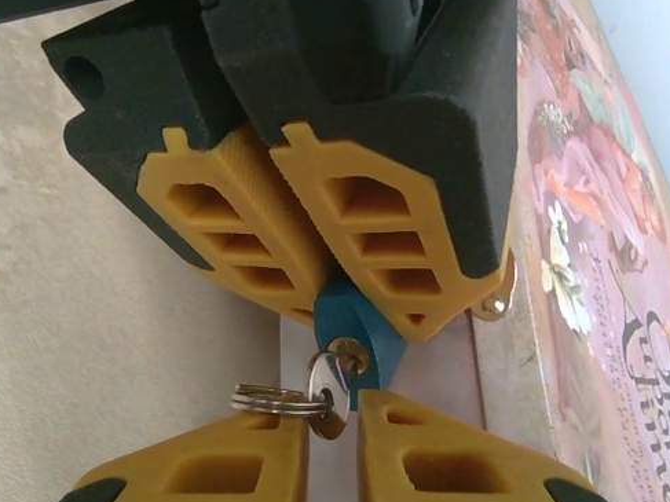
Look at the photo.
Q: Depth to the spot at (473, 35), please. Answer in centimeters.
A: 6.4 cm.
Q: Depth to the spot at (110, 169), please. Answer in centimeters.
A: 7.7 cm.
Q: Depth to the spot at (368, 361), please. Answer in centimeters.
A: 9.7 cm.
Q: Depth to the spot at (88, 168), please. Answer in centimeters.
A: 7.8 cm.
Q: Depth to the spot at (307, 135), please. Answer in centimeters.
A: 6.0 cm.
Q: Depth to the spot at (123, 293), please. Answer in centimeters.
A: 18.3 cm.
